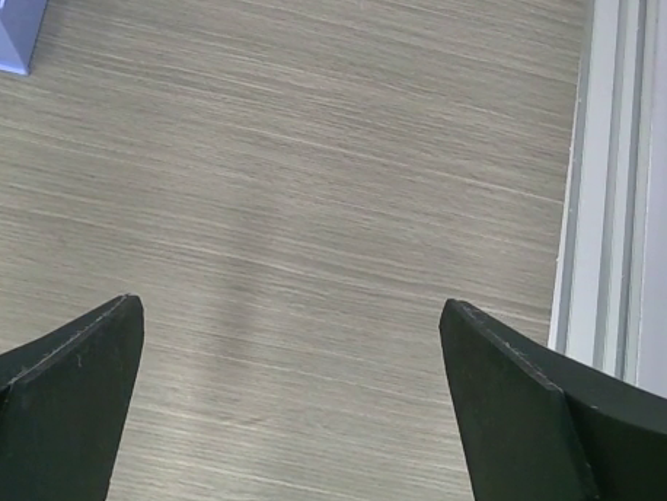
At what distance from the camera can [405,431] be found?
37.6cm

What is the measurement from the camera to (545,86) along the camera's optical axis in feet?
1.45

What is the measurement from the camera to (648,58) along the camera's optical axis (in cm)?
48.9

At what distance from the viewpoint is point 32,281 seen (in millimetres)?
348

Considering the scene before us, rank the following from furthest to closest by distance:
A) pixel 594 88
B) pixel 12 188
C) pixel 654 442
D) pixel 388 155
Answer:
pixel 594 88
pixel 388 155
pixel 12 188
pixel 654 442

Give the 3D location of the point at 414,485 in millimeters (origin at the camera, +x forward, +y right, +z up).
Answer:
(371, 51, -151)

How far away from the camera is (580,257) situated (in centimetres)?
42.6

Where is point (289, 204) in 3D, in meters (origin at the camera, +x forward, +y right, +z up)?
(0.388, -0.031, 0.031)

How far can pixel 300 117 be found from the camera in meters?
0.40

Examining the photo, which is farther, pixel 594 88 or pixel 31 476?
pixel 594 88

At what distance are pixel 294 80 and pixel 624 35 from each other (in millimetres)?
281

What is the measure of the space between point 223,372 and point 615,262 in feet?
1.00

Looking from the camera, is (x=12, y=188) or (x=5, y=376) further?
(x=12, y=188)

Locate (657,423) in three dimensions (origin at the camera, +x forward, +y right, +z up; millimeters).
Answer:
(71, 39, -21)

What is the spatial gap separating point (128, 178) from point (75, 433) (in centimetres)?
29.4

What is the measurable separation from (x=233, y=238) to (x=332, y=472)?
0.16 m

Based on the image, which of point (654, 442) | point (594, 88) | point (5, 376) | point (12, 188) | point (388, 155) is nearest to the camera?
point (654, 442)

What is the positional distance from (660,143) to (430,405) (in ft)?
0.97

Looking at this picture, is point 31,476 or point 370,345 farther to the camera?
point 370,345

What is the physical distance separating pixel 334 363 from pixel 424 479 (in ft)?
0.31

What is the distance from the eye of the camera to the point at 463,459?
380 millimetres

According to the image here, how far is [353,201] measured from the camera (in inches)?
15.64

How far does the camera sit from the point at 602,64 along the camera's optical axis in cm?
46.0
